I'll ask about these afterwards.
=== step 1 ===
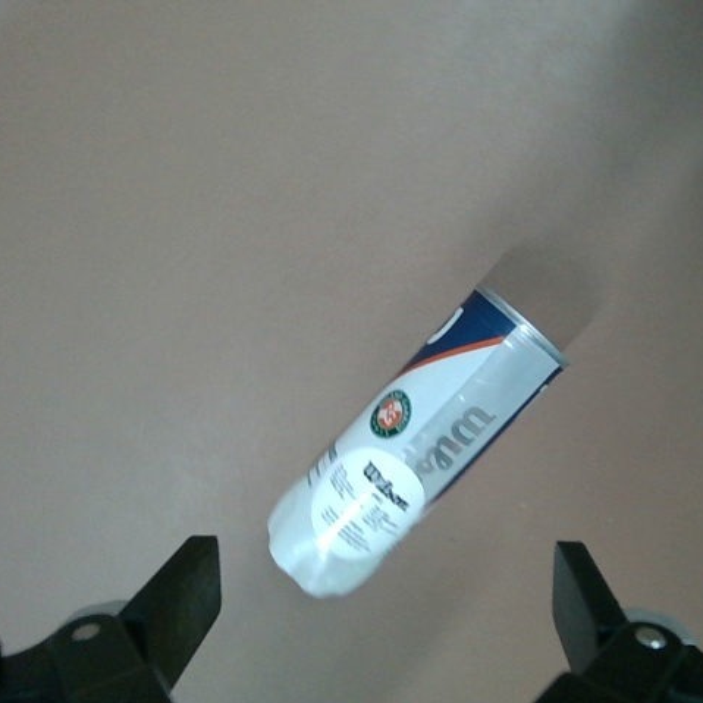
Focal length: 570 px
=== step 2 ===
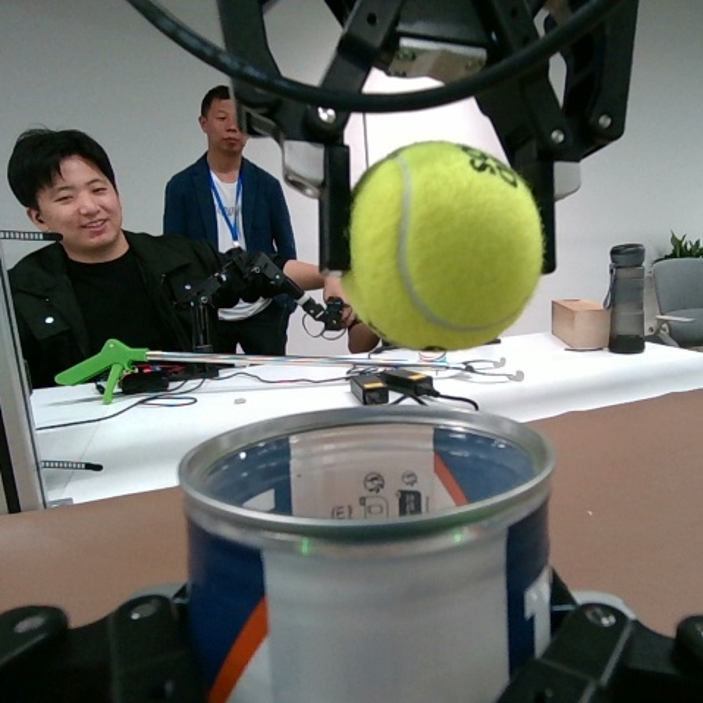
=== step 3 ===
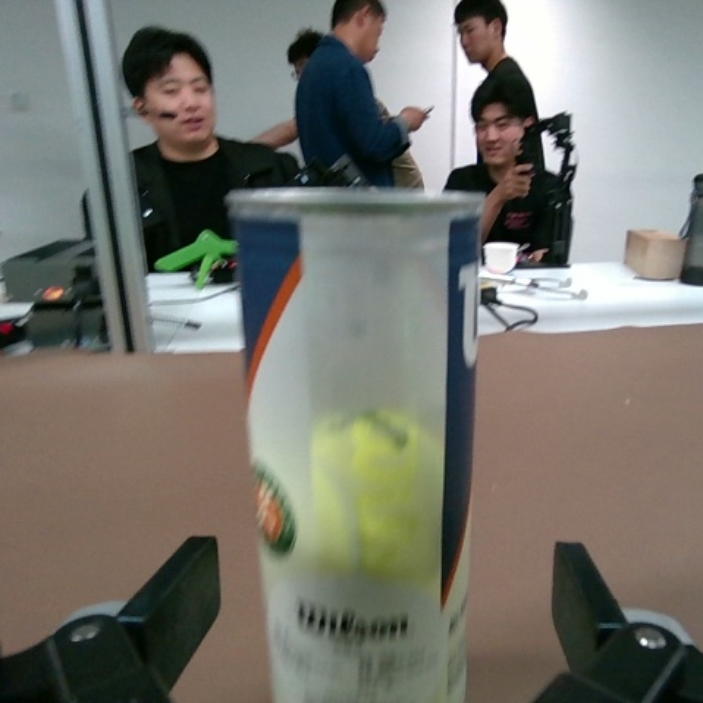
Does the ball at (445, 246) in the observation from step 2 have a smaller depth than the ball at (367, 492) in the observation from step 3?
No.
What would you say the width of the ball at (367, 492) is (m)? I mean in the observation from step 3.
0.038
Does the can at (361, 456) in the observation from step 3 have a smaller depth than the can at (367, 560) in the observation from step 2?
No.
